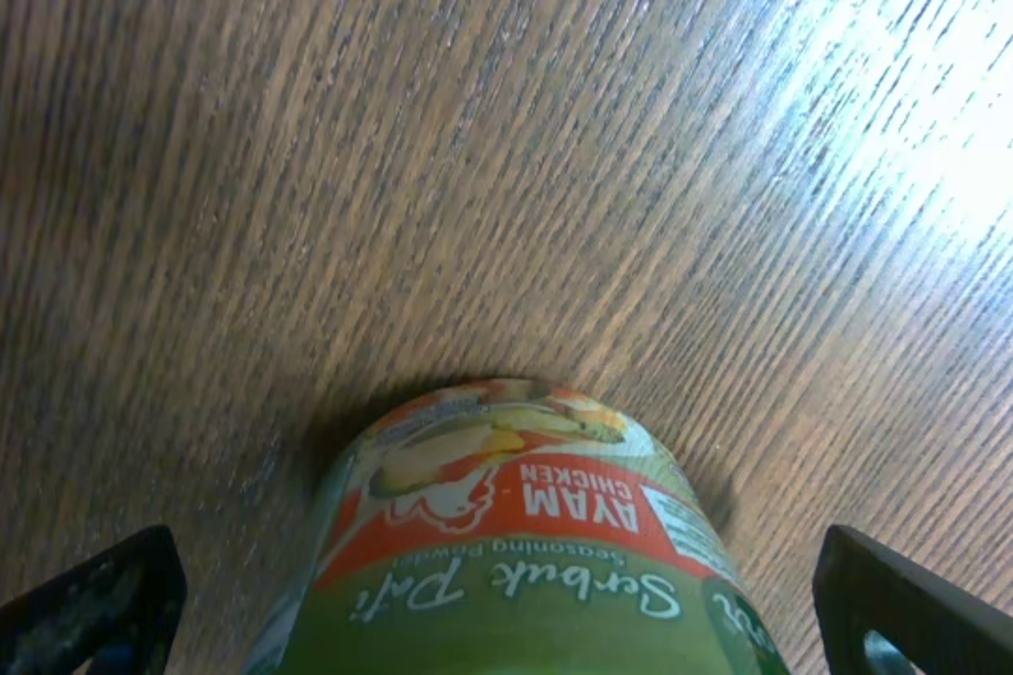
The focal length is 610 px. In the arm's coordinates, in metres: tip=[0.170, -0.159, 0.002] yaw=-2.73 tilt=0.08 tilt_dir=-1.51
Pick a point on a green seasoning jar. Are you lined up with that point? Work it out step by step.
Green seasoning jar: pixel (520, 555)
Going straight down, the gripper lands at: (502, 503)
Gap right in the image: about 0.000 m
Gap up in the image: about 0.026 m, after correcting for the viewing angle (in raw pixels, the point is below the landing spot)
Image right, in the arm's axes = (cos(yaw), sin(yaw)) = (cos(-2.73), sin(-2.73)) = (-0.916, -0.400)
Image up, in the arm's axes = (-sin(yaw), cos(yaw)) = (0.400, -0.916)
Move = gap right * image right + gap up * image up = 0.000 * (-0.916, -0.400) + 0.026 * (0.400, -0.916) = (0.010, -0.024) m
Goal = tip + move = (0.170, -0.159) + (0.010, -0.024) = (0.180, -0.183) m
Distance to move = sqrt(0.010^2 + (-0.024)^2) = 0.026 m
Lined up (within 0.02 m)? 0.026 >= 0.02, so no
